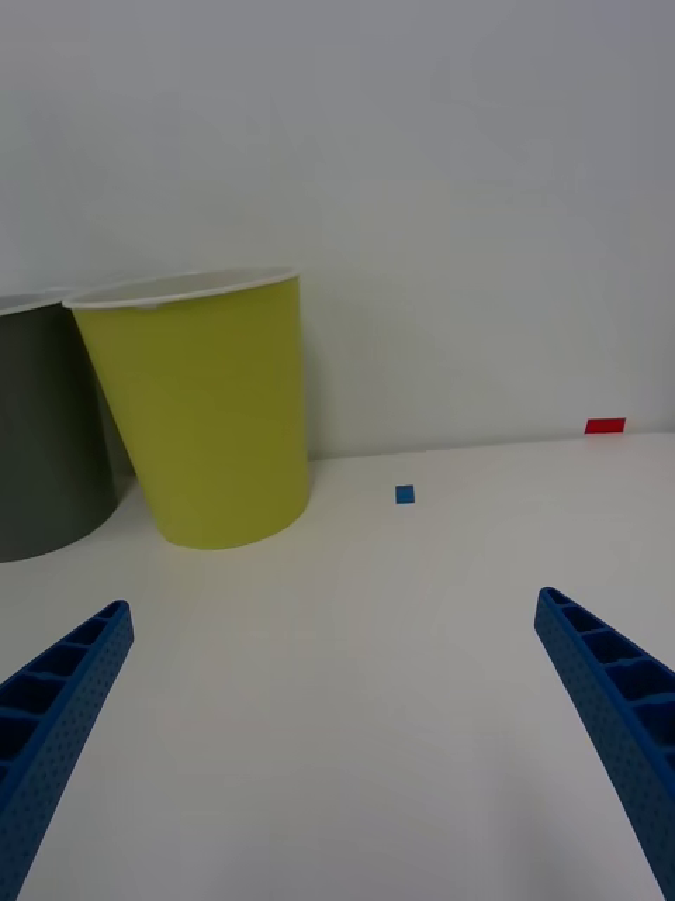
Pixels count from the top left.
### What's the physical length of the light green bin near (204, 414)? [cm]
28.2 cm end to end.

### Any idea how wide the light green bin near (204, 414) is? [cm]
I'd say 17.5 cm.

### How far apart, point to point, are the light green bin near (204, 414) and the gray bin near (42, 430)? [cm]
Around 18.4 cm, point to point.

